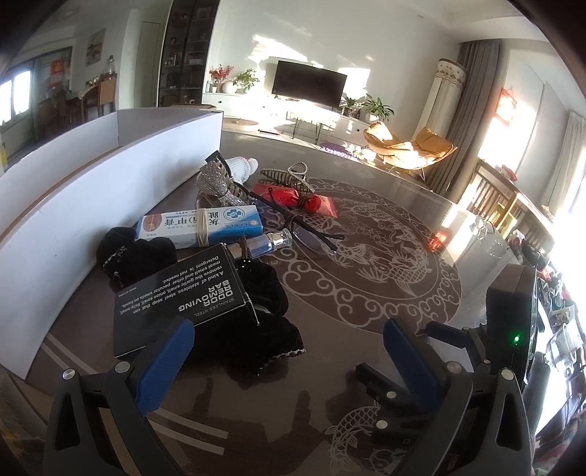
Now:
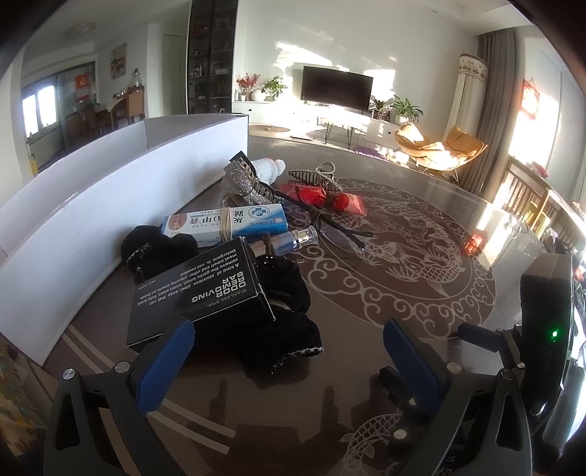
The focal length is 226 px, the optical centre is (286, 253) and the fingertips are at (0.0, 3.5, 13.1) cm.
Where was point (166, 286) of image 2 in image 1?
[149, 293]
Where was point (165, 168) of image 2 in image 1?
[140, 165]
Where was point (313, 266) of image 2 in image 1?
[287, 267]
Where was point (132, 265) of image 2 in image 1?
[109, 269]
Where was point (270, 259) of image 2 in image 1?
[247, 263]
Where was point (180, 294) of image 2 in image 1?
[165, 303]
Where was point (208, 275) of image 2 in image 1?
[192, 282]
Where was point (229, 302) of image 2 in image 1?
[218, 311]
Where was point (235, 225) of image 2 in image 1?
[211, 227]
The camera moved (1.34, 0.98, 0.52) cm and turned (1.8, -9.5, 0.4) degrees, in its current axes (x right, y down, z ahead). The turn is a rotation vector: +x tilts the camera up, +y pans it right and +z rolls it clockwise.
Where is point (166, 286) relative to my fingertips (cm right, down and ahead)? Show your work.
In image 1: (149, 293)
Lens distortion: too large to triangulate
Depth by eye ≈ 14.2 cm
Right of the camera ≈ -8.4 cm
Down from the camera ≈ 2.3 cm
From the fingertips = (right, down, depth) - fingertips = (-8.4, 2.3, 14.2) - (0.0, 3.5, 13.1) = (-8.4, -1.2, 1.1) cm
Between the fingers? no
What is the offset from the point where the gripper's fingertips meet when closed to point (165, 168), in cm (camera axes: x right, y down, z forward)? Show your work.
In image 1: (140, 165)
Lens distortion: too large to triangulate
Depth by eye ≈ 23.2 cm
Right of the camera ≈ -14.8 cm
Down from the camera ≈ -10.4 cm
From the fingertips = (right, down, depth) - fingertips = (-14.8, -10.4, 23.2) - (0.0, 3.5, 13.1) = (-14.8, -13.9, 10.1) cm
Between the fingers? no
